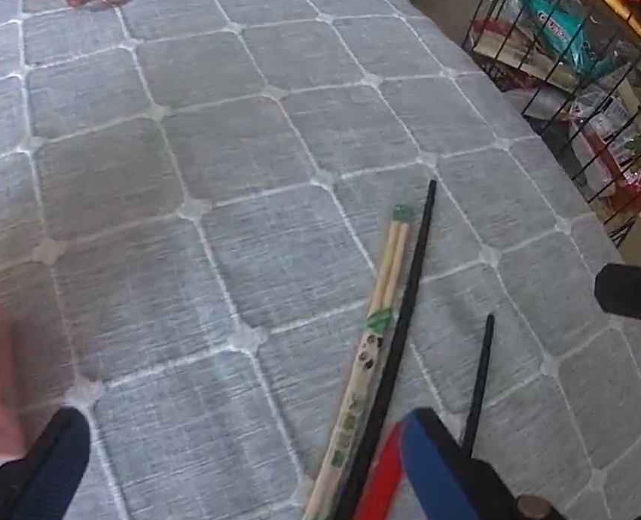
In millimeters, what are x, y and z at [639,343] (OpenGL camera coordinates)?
(214, -49, -250)

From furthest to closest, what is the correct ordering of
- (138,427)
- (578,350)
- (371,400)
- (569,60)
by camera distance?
(569,60) → (578,350) → (371,400) → (138,427)

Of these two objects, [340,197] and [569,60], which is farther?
[569,60]

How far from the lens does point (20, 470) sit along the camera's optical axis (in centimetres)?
6.9

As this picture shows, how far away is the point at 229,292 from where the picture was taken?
204 mm

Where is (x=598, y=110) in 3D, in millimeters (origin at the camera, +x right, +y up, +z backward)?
(282, 150, -385)

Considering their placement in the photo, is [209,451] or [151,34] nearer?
[209,451]

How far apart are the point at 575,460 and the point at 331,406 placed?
0.459 feet

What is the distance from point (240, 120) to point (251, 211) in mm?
62

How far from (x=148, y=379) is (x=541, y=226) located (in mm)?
246

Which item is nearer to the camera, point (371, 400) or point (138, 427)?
point (138, 427)

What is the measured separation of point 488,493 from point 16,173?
0.246 metres

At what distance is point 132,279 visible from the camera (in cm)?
19.5

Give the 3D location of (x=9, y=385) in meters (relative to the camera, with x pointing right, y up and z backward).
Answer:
(-0.122, -0.049, -0.149)

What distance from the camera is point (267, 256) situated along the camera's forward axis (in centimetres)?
21.8

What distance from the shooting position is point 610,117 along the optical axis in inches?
15.11

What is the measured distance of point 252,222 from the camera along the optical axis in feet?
0.738

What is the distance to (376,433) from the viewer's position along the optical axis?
18.8 cm

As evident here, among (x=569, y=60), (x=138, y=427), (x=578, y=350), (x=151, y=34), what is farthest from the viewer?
(x=569, y=60)

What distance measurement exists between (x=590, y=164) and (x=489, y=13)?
0.203m

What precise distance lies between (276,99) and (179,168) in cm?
8.0

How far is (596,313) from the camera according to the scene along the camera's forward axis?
0.825 feet

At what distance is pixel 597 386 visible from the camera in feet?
0.745
